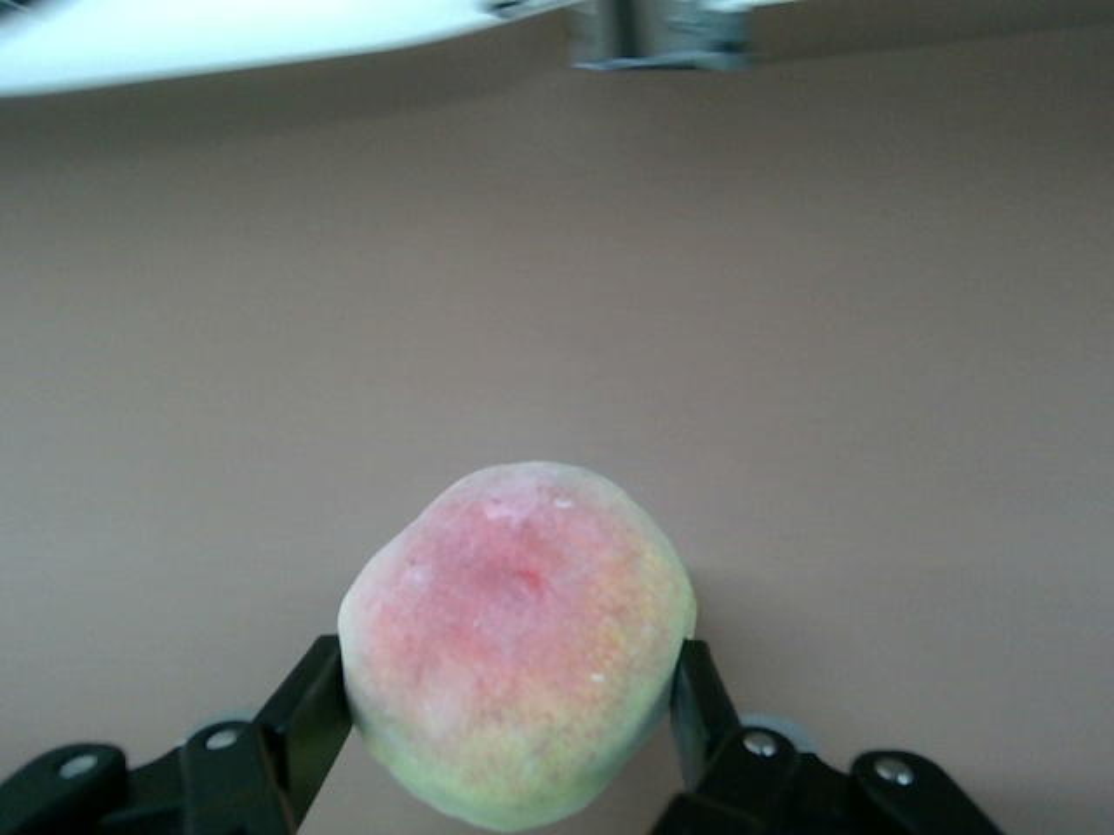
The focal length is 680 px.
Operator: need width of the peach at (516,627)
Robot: About 2.7 inches, judging by the image.
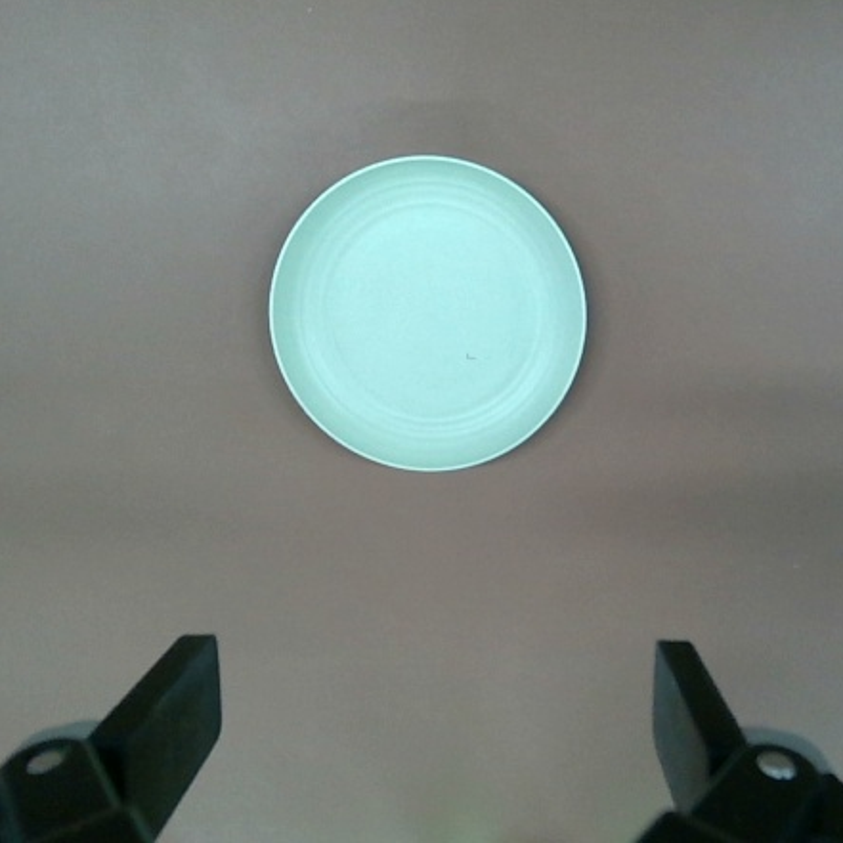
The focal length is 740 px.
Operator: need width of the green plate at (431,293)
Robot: About 8.9 inches, judging by the image.
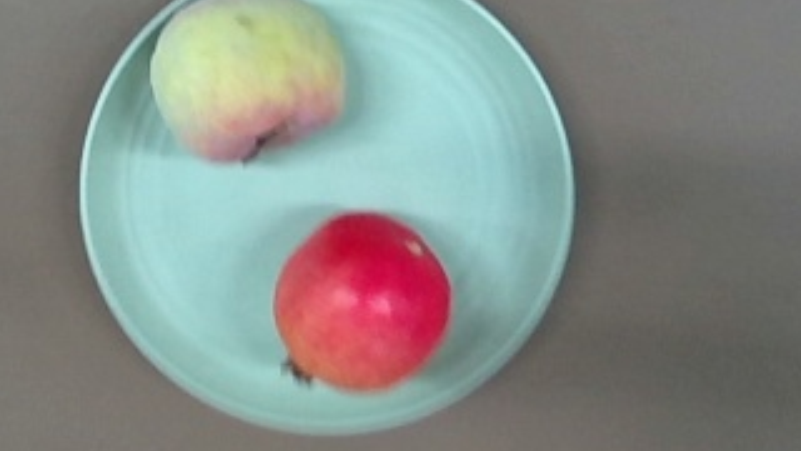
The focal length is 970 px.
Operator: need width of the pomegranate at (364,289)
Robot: About 3.0 inches, judging by the image.
